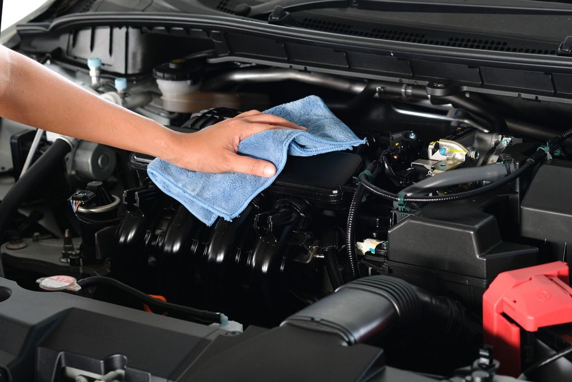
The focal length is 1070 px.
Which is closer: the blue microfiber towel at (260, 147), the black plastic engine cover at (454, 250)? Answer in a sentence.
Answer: Between the blue microfiber towel at (260, 147) and the black plastic engine cover at (454, 250), the one closer to the camera is the black plastic engine cover.
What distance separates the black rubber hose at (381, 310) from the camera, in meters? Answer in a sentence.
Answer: The distance between the lens and the black rubber hose at (381, 310) is 1.052 meters.
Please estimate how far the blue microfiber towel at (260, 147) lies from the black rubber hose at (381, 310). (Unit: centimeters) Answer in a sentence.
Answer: A string stretched from the blue microfiber towel at (260, 147) to the black rubber hose at (381, 310) would measure 35.6 centimeters.
